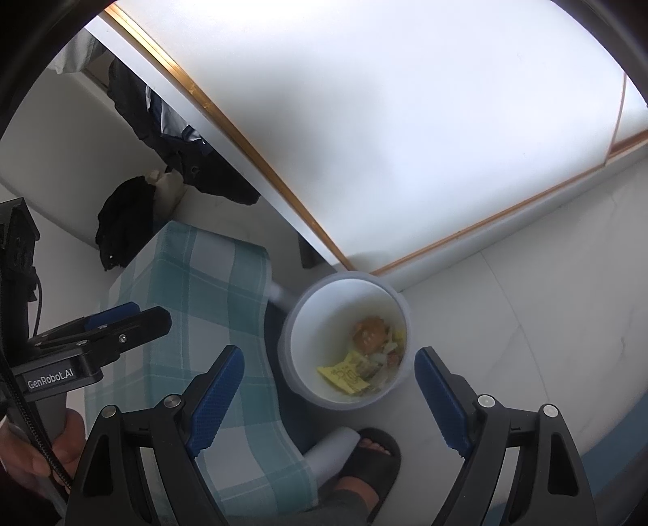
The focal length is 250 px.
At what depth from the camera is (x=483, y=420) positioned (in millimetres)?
61

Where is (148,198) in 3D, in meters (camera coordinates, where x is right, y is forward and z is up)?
(-0.988, 1.031, 0.446)

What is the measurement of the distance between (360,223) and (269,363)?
265 millimetres

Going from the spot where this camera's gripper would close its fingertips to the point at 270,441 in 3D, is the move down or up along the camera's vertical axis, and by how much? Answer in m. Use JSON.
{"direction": "down", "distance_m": 0.191}

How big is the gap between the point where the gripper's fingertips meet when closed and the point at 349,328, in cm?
41.2

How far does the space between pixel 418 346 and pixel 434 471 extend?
298mm

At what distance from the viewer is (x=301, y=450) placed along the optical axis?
13.88 inches

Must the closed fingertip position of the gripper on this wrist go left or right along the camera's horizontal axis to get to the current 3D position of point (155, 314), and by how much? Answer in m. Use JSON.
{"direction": "left", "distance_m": 0.111}

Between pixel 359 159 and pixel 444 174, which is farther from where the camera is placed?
pixel 444 174

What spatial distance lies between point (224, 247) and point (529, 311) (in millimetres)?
629

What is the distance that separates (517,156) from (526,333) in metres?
0.365

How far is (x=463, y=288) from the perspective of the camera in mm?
516

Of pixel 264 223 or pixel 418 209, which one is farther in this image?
pixel 264 223

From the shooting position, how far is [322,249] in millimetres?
365

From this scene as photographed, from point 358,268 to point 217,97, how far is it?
0.351 m

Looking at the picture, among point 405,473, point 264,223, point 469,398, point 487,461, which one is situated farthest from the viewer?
point 264,223

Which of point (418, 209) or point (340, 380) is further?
point (340, 380)

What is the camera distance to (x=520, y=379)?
0.386 metres

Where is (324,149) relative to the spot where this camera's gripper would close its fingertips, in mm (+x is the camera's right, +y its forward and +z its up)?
(-7, 99, 170)

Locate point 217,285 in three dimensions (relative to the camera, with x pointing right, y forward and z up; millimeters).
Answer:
(-172, 353, -6)

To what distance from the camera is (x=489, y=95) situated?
0.608ft

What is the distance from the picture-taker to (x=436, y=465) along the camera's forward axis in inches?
15.36

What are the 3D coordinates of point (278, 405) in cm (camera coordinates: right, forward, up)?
(-8.3, 35.9, -19.9)

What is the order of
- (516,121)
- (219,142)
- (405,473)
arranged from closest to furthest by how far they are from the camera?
(219,142) → (516,121) → (405,473)

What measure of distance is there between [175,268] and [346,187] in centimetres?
24.1

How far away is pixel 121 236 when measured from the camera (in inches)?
34.87

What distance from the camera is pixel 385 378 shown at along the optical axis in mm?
449
